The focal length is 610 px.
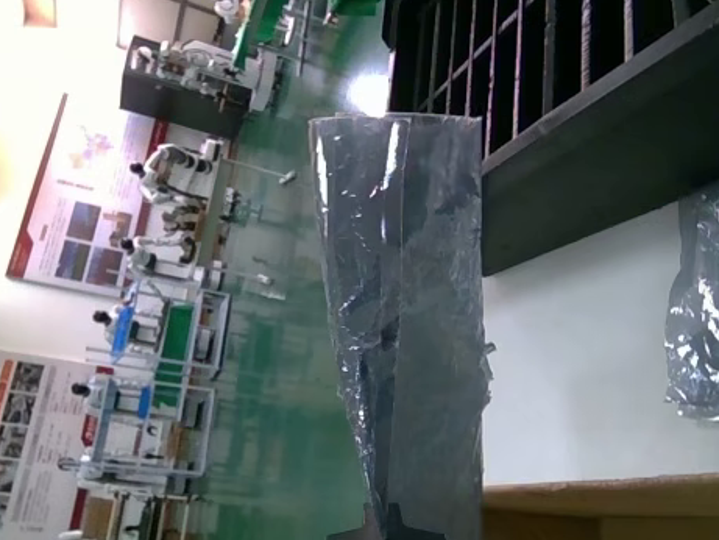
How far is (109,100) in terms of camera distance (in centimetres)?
719.7

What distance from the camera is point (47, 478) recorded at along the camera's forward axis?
5.621 metres

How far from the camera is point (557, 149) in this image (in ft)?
1.327

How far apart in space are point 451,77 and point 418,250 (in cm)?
47.2

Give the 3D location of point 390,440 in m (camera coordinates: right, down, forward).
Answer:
(0.009, 0.047, 0.166)

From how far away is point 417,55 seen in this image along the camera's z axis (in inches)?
26.95

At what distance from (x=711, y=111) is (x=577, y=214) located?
0.514 ft

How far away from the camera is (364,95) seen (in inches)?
146.12

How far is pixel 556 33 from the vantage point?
47.3 cm

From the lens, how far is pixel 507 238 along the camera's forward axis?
1.829 feet

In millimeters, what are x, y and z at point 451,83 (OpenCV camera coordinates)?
(91, -183, 611)

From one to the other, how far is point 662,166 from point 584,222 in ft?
0.344

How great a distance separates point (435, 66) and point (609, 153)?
288 millimetres

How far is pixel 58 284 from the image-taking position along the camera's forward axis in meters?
6.478

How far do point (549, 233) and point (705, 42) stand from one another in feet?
0.810

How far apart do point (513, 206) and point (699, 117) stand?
0.159 meters

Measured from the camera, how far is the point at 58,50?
7.065 metres

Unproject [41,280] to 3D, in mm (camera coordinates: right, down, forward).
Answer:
(-3361, 110, 6435)
